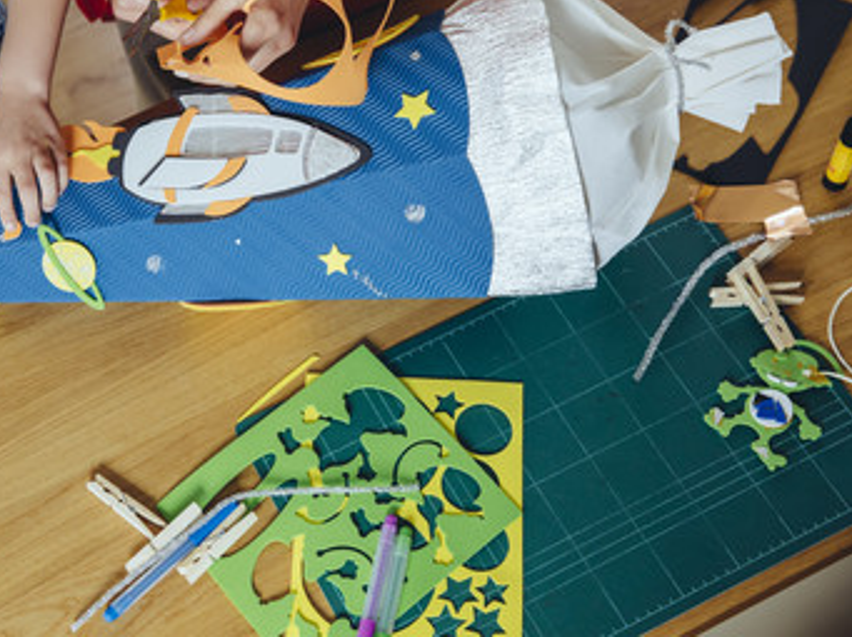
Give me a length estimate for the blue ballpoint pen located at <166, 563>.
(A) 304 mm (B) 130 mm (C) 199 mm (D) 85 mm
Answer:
(B)
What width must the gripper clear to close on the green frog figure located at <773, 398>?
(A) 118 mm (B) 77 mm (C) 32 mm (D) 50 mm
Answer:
(B)
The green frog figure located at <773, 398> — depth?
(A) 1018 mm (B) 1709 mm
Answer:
(A)
